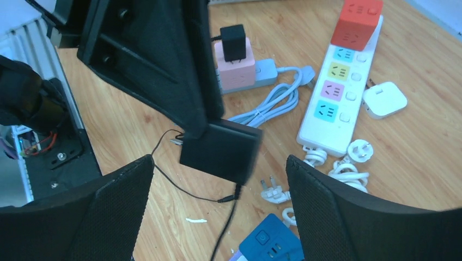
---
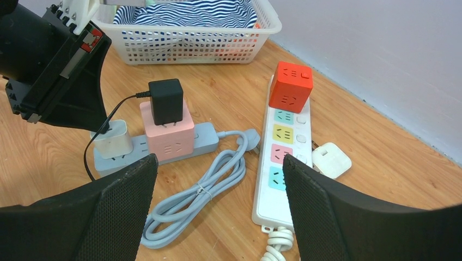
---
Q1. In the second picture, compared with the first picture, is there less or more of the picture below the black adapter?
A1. less

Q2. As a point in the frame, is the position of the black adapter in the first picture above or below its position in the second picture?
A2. above

